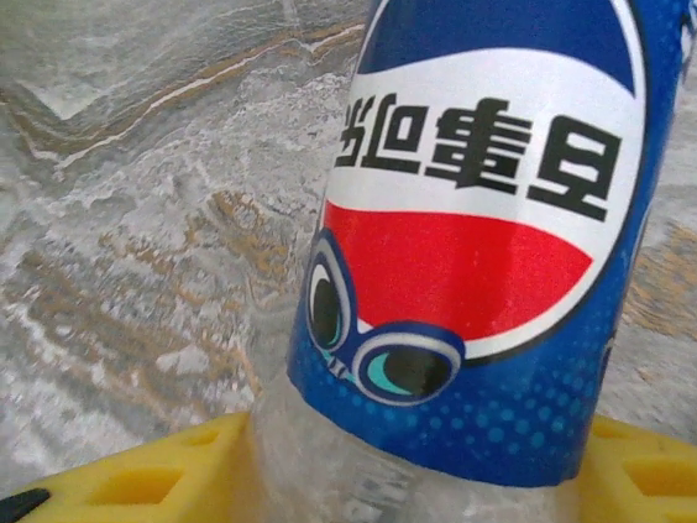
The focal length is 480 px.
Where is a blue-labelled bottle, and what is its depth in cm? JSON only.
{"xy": [424, 422], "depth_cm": 6.2}
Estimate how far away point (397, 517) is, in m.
0.066
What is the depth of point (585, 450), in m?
0.072
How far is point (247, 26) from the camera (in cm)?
13.9
